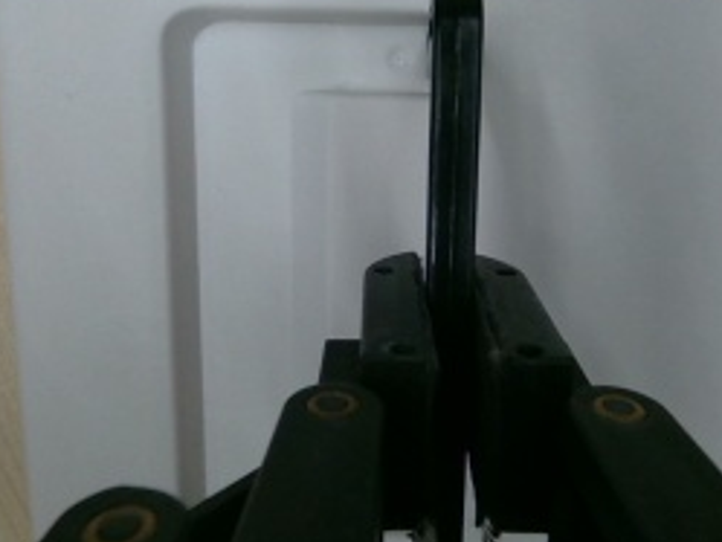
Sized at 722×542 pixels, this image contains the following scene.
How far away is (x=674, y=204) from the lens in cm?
15.5

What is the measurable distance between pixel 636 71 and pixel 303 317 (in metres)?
0.10

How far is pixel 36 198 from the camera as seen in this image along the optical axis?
5.85 inches

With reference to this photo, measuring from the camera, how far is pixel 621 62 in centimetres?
14.7

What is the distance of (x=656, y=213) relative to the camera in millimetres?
155

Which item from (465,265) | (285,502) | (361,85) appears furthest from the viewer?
(361,85)

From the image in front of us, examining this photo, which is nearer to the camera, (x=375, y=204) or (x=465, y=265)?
(x=465, y=265)

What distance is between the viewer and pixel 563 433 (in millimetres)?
70

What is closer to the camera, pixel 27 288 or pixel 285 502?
pixel 285 502

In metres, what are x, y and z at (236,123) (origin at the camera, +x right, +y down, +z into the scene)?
(-0.028, -0.033, 0.142)

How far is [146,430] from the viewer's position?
159mm

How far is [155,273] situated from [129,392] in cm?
3.1

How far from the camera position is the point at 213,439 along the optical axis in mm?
159

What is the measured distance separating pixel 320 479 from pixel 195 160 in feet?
0.34

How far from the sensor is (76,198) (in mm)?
148

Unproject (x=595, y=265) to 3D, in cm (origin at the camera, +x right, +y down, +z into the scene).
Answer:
(5.9, -0.2, 15.7)

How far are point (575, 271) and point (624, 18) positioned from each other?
0.06 meters

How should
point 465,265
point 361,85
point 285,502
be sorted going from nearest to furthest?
1. point 285,502
2. point 465,265
3. point 361,85

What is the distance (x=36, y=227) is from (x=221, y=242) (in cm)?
4.4

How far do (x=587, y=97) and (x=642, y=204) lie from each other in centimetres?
3.0

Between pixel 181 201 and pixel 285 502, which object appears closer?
pixel 285 502

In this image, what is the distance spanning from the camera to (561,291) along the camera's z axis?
158mm

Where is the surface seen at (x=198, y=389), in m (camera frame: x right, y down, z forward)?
(-0.040, 0.029, 0.158)
